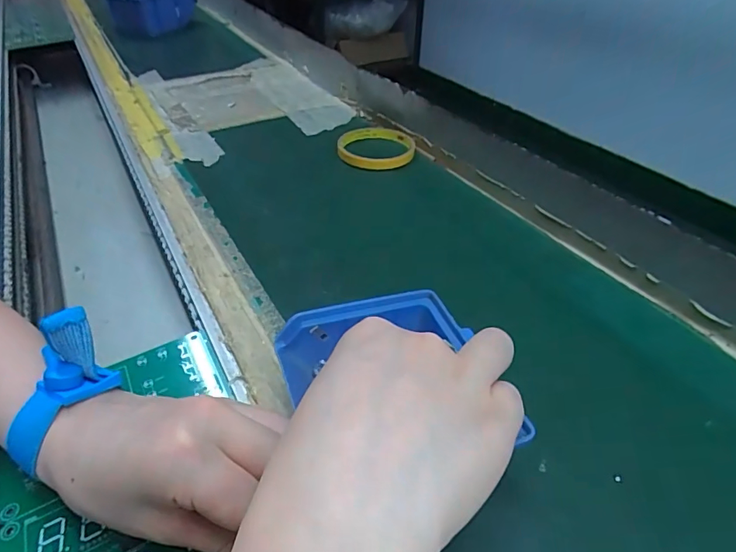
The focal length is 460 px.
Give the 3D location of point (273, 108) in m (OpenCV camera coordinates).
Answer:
(-0.130, -0.228, 0.615)

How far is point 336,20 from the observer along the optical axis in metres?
2.578

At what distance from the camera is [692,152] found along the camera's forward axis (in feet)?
5.567

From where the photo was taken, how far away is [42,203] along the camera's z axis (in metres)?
0.597

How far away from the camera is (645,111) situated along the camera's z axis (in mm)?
1679

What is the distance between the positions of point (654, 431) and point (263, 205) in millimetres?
341

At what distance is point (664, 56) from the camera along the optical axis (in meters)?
1.450

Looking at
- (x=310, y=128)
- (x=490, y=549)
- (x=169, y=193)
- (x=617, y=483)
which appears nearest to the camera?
(x=490, y=549)

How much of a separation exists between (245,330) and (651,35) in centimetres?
160.9

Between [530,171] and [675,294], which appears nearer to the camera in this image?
[675,294]

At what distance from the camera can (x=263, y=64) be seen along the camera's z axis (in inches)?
30.56

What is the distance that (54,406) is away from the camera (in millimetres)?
208

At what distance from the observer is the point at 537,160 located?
0.373 m

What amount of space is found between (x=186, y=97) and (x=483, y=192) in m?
0.458

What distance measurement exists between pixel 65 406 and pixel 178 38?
932mm

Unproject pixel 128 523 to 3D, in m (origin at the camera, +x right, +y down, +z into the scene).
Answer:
(-0.102, 0.105, 0.188)

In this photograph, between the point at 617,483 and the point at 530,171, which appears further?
the point at 530,171

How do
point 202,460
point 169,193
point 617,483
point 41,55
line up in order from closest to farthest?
1. point 202,460
2. point 617,483
3. point 169,193
4. point 41,55

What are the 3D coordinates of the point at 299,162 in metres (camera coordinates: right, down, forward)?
(-0.076, -0.126, 0.500)

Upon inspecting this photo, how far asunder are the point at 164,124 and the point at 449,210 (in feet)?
1.284

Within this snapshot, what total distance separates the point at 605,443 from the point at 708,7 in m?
1.448

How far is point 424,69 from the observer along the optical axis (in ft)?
8.269

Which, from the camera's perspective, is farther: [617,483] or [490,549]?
[617,483]
